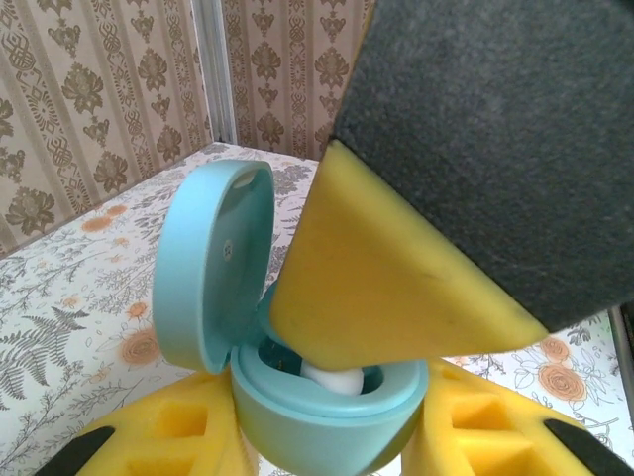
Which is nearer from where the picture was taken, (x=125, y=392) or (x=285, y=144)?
(x=125, y=392)

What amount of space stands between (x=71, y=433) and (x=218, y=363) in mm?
331

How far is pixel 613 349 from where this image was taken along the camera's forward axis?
0.385m

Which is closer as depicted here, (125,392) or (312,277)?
(312,277)

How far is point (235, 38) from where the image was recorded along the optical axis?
2.489ft

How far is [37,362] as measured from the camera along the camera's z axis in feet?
1.200

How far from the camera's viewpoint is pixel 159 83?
2.308 feet

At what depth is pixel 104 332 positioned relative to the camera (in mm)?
396

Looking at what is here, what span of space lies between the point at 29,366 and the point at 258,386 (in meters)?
0.410

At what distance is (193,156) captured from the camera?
76.4 centimetres

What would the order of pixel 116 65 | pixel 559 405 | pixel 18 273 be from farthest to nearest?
pixel 116 65
pixel 18 273
pixel 559 405

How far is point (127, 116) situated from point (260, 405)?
71.6 centimetres

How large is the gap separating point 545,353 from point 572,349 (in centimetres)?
3.1

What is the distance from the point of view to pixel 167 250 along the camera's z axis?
0.187ft

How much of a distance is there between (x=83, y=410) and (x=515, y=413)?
0.373m

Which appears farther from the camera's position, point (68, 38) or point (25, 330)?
point (68, 38)

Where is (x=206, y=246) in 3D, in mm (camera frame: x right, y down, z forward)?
(-17, 1, 57)

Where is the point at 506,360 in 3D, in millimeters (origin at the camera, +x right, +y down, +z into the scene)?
(181, 118, 372)

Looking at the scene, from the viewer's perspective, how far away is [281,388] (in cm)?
6.4

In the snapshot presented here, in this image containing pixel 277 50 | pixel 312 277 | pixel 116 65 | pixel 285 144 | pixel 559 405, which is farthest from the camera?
pixel 285 144

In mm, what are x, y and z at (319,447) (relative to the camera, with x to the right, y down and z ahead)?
(0, 34, 62)

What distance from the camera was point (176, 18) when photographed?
27.49 inches

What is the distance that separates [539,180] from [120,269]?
1.704 feet
